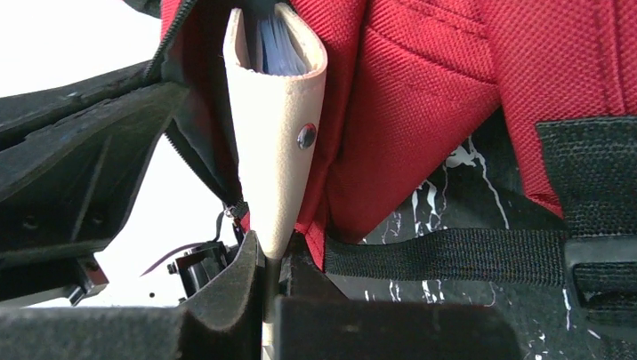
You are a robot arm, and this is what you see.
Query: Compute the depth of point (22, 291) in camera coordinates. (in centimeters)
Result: 14.3 centimeters
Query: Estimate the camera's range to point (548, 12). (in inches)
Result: 3.2 inches
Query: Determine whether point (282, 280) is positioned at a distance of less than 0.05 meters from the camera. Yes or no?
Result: no
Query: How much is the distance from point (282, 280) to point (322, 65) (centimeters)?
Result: 5.3 centimeters
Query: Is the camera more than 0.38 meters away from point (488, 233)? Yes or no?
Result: no
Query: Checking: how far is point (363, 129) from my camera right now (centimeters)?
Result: 13.0 centimeters
